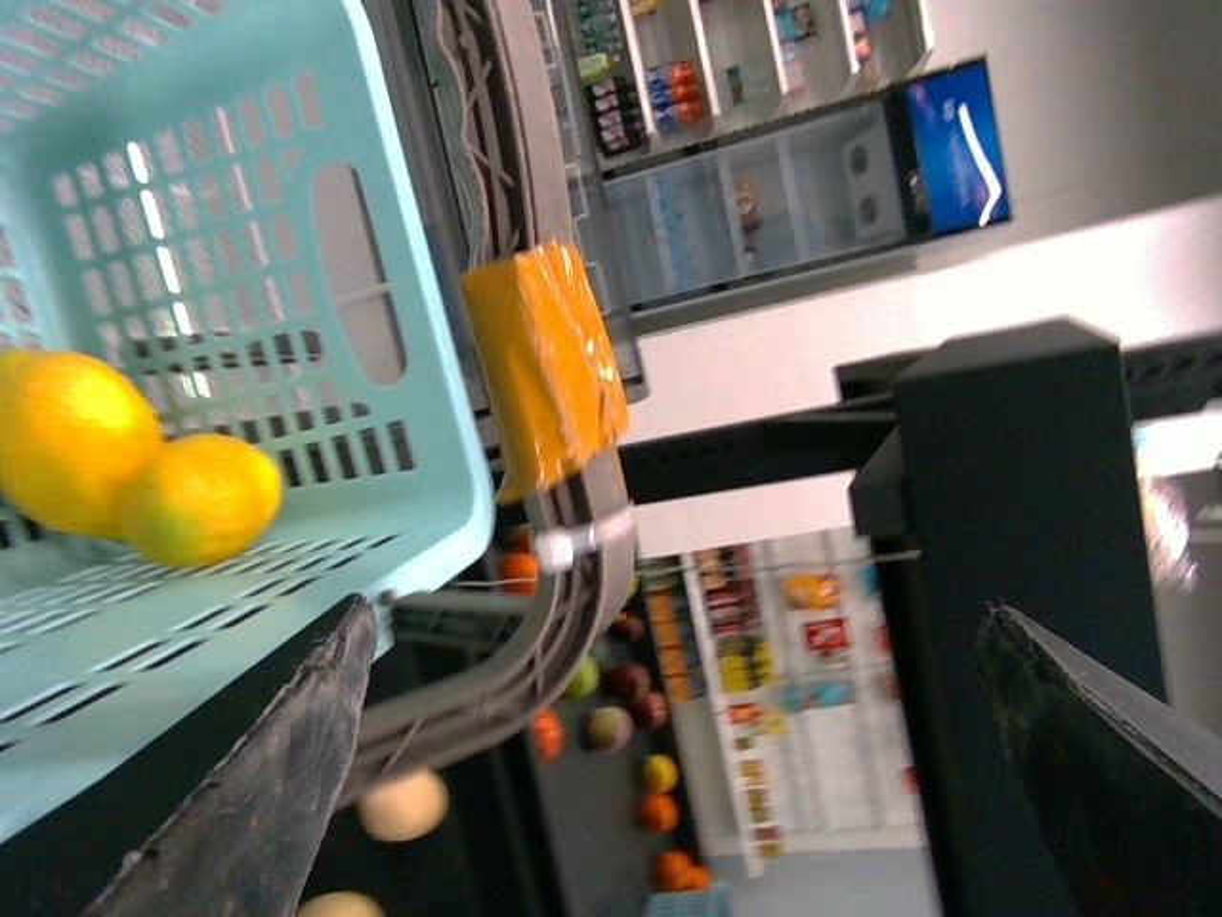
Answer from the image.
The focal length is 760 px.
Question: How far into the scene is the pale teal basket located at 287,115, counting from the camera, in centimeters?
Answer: about 35.3 centimeters

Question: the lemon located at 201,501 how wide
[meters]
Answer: about 0.053 meters

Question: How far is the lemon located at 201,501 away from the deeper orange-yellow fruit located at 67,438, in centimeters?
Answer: about 5.7 centimeters

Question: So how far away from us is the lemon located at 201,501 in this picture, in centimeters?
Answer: about 31.8 centimeters

